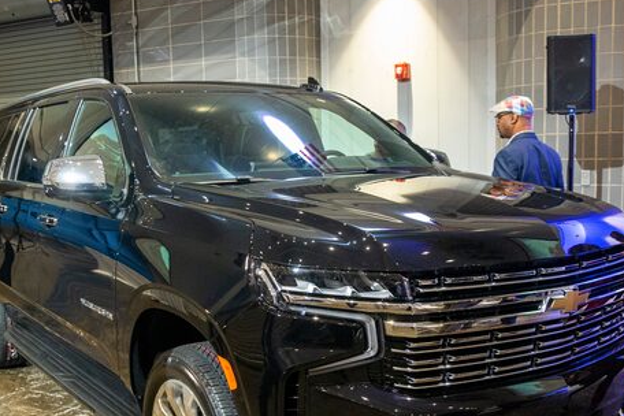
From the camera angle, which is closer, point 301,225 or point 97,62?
point 301,225

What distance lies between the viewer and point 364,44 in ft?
26.2

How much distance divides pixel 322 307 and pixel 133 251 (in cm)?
104

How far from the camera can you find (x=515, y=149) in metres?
5.35

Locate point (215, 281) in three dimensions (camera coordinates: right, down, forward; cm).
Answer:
(-32, 24, 257)

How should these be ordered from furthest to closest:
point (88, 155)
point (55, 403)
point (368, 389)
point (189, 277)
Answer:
point (55, 403)
point (88, 155)
point (189, 277)
point (368, 389)

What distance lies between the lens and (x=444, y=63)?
762 cm

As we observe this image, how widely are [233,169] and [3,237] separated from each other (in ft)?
6.14

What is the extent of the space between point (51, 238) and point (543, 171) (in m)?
3.24

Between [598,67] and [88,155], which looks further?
[598,67]

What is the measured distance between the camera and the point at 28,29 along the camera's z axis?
989 cm

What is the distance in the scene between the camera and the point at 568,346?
8.61 feet

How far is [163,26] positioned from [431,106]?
300 cm

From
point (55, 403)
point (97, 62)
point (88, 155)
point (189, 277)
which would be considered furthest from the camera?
point (97, 62)

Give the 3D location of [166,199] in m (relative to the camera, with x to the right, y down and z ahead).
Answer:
(-0.55, -0.03, 3.00)

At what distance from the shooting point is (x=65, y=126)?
13.3ft

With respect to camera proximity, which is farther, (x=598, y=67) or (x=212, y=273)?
(x=598, y=67)

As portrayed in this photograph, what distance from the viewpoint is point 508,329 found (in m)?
2.44

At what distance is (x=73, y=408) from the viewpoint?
4640 mm

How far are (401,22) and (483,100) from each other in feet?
3.74

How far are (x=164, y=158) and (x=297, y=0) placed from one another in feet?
16.5

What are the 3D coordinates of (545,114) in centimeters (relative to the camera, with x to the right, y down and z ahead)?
(191, -76, 646)

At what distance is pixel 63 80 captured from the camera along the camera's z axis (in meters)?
9.59
